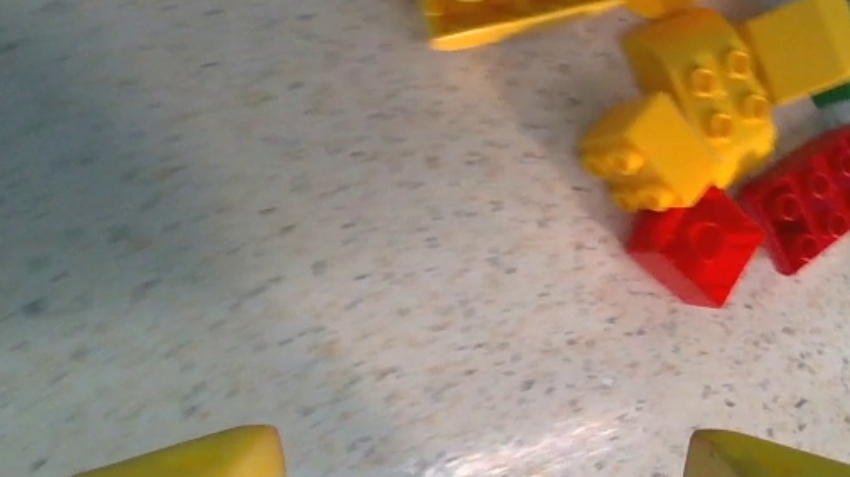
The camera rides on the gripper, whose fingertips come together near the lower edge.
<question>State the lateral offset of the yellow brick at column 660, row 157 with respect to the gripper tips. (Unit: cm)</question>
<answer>It's 5.2 cm right.</answer>
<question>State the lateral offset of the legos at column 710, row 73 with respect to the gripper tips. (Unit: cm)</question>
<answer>It's 7.3 cm right.</answer>
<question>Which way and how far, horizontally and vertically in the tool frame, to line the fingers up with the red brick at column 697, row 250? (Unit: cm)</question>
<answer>You'd move 6.8 cm right and 3.1 cm down.</answer>
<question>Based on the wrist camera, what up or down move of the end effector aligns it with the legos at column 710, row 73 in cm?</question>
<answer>That's 1.9 cm up, gripper frame.</answer>
